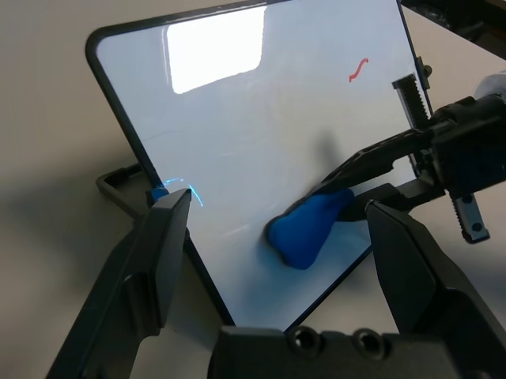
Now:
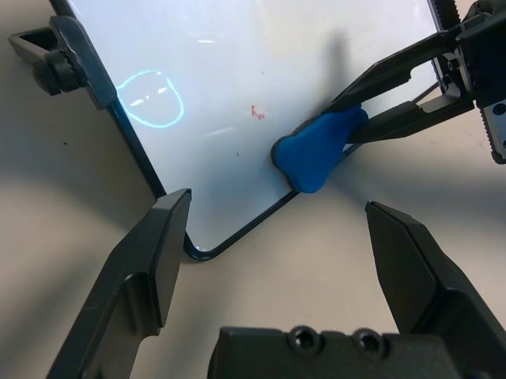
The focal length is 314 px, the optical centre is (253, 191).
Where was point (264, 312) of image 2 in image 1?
out of view
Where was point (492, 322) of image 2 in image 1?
on the gripper
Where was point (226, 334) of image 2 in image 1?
on the gripper
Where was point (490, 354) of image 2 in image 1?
on the gripper
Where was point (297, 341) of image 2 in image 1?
on the gripper
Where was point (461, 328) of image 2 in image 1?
on the gripper
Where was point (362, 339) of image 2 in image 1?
on the gripper
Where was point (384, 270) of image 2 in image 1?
on the gripper
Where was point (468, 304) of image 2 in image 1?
on the gripper
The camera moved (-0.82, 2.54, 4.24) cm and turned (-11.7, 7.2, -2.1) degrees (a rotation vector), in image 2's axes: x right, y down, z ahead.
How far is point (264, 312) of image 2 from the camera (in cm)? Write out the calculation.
Same point in image 1: out of view, so can't triangulate
Depth: about 19.1 cm
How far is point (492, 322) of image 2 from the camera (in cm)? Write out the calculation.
Same point in image 1: it moves with the camera, so can't triangulate
Depth: about 7.0 cm
